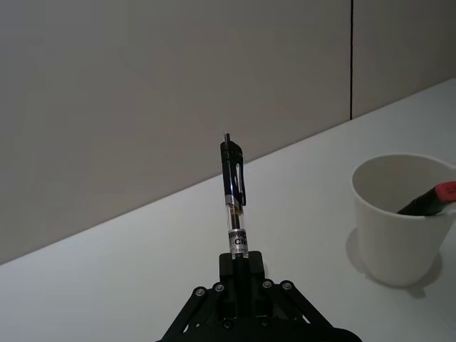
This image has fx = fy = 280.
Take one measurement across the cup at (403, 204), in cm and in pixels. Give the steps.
Actual span ≈ 12.9 cm
Endpoints: (403, 154), (403, 286)
Span in the image = 286 − 154 = 132 px
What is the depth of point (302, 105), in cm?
51.7
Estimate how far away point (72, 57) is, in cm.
36.4
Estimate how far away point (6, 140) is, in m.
0.378
